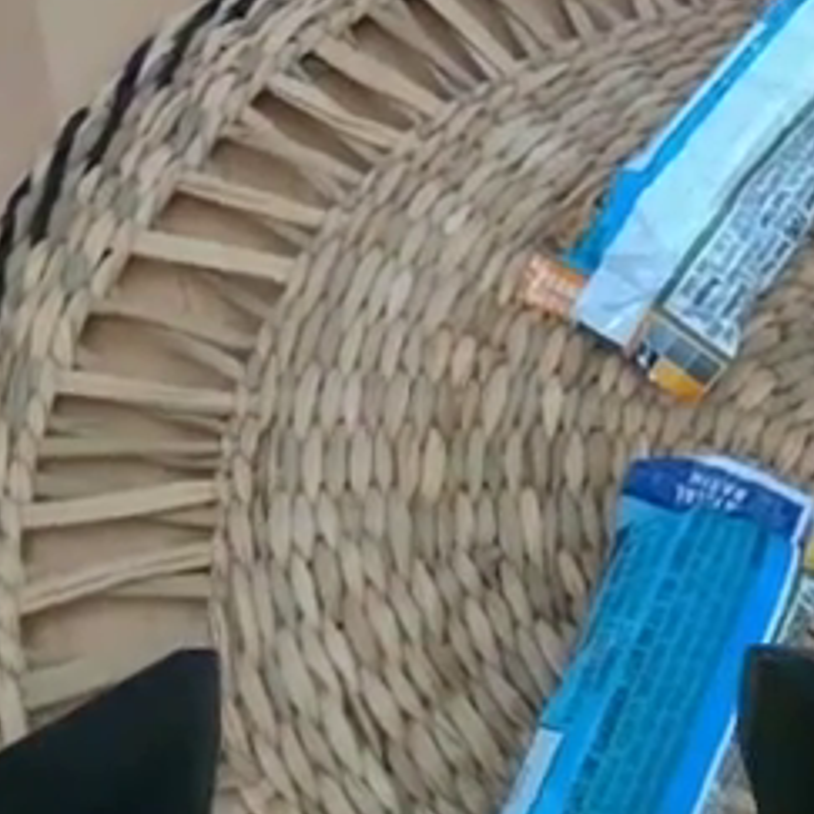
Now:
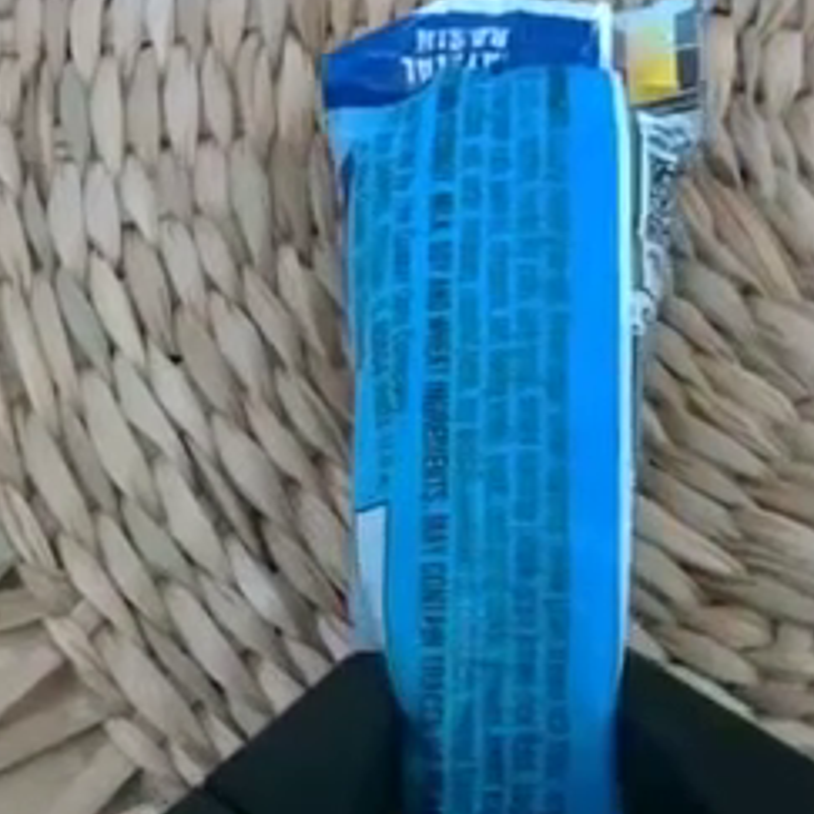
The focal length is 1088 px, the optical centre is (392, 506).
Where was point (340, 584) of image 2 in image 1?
[432, 786]
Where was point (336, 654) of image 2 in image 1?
out of view
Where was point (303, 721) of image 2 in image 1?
on the gripper
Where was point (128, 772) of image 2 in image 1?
out of view
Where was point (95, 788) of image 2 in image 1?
out of view
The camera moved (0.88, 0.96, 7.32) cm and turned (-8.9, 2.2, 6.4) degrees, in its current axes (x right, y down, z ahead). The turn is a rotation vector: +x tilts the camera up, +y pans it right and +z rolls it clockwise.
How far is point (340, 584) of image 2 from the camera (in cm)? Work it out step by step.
In image 1: (432, 786)
Lens distortion: small
Corrected for the turn = (432, 786) rotated by (8.9, -2.2, -6.4) degrees = (411, 608)
Disparity in x = 411 − 340 = 71 px
Pixels from centre = 411 − 392 = 19 px
Depth = (focal length × move right − pixels from centre × move ahead) ÷ disparity = (1088 × 0.88 − 19 × 7.32) ÷ 71 = (957.44 − 139.08) ÷ 71 = 818.36 ÷ 71 = 11.5 cm
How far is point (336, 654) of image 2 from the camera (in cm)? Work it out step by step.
In image 1: out of view, so can't triangulate
Depth ≈ 11.7 cm
